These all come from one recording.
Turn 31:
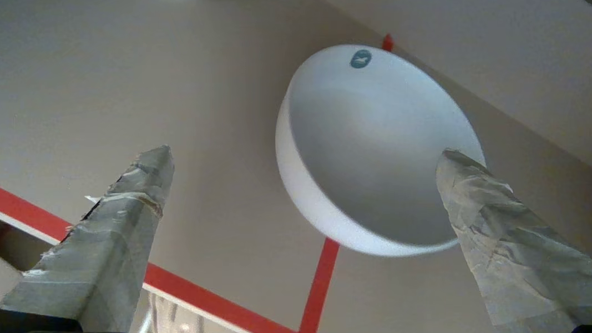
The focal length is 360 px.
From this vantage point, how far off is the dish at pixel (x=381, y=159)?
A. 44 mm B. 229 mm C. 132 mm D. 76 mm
B. 229 mm
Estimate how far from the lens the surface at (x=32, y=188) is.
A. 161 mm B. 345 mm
A. 161 mm
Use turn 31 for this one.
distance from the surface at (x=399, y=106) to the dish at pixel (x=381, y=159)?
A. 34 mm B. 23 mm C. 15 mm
A. 34 mm
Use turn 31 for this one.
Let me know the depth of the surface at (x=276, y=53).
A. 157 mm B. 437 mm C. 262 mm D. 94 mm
C. 262 mm
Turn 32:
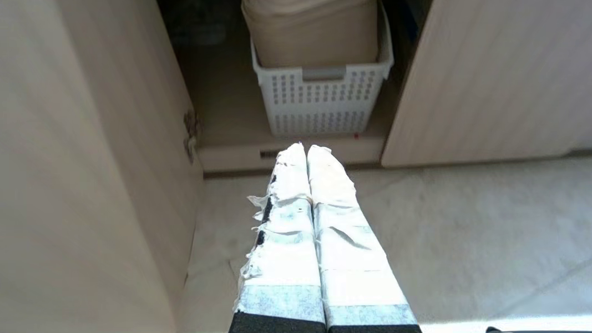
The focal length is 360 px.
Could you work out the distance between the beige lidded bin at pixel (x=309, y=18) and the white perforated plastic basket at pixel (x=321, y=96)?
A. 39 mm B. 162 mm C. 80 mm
B. 162 mm
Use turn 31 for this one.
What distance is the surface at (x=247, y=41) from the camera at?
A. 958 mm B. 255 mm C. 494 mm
B. 255 mm
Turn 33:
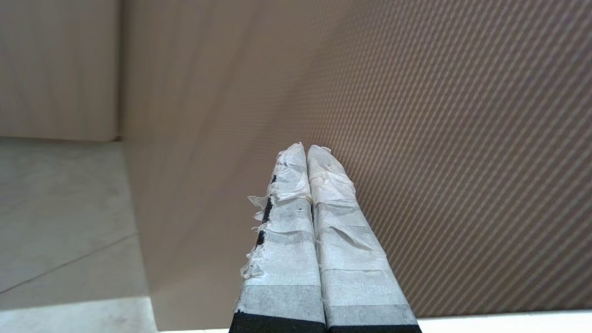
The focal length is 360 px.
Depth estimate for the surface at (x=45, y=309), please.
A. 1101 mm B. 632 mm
B. 632 mm
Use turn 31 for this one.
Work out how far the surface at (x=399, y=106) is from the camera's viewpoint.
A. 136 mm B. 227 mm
B. 227 mm
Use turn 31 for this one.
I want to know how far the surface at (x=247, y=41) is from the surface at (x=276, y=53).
22 mm
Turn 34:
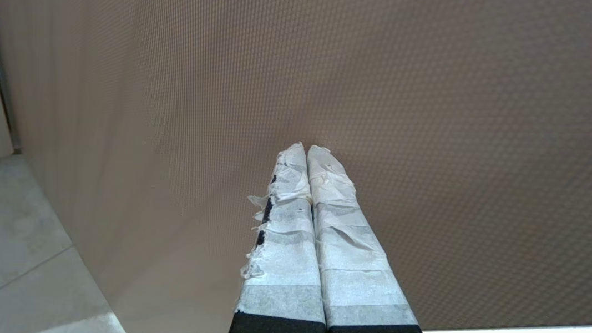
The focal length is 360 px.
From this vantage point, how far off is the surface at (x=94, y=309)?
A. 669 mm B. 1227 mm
A. 669 mm
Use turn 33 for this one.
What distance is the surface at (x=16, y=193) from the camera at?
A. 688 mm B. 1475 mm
A. 688 mm
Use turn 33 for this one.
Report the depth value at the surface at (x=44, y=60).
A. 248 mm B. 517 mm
B. 517 mm
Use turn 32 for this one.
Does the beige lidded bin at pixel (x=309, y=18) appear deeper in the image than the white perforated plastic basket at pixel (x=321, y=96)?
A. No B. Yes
A. No
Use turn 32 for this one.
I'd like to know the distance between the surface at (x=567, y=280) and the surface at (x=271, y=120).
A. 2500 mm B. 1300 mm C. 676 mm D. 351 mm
C. 676 mm
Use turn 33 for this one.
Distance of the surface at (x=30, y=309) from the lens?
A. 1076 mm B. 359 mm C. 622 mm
C. 622 mm
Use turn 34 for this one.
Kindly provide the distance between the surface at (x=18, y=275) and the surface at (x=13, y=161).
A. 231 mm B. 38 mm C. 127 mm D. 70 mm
A. 231 mm
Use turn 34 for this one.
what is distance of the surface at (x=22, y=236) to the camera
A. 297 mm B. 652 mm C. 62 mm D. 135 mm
B. 652 mm
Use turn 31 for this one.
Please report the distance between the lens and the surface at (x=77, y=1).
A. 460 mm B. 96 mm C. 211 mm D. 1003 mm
C. 211 mm
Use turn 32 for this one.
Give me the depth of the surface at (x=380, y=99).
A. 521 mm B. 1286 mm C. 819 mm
C. 819 mm
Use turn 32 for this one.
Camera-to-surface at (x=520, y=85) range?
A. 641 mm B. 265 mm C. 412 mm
A. 641 mm
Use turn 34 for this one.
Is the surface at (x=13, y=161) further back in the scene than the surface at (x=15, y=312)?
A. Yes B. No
A. Yes
